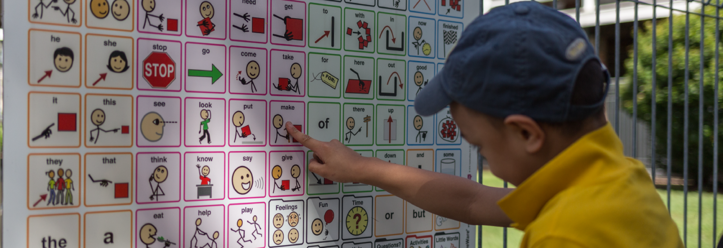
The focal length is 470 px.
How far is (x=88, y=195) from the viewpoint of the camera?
0.85 metres

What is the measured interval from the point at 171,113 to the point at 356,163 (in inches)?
14.9

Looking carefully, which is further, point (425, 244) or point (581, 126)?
point (425, 244)

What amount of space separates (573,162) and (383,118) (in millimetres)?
541

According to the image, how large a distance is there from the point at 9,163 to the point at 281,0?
57 centimetres

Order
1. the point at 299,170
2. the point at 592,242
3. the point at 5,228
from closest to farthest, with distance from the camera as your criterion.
the point at 592,242
the point at 5,228
the point at 299,170

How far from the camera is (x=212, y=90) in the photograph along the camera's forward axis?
0.94 m

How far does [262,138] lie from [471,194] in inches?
18.6

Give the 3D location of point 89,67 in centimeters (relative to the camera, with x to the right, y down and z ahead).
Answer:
(-48, -10, 84)

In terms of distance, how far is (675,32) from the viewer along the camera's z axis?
4.54 metres

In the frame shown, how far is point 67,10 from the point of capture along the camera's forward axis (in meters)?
0.83

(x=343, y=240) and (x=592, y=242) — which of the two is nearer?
(x=592, y=242)

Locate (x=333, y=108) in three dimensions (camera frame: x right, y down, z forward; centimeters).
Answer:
(-6, -4, 106)

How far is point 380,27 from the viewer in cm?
111

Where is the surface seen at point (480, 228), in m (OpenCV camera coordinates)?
(0.30, 0.26, 1.19)

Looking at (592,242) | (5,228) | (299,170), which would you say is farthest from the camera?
(299,170)

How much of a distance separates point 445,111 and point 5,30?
35.8 inches

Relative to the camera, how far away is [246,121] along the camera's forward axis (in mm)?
969

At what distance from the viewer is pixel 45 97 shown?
2.68ft

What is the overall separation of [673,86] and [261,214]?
203 inches

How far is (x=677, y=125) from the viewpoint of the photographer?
4.91 m

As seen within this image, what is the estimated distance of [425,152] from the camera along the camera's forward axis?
1172 mm

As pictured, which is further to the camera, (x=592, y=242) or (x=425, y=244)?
(x=425, y=244)
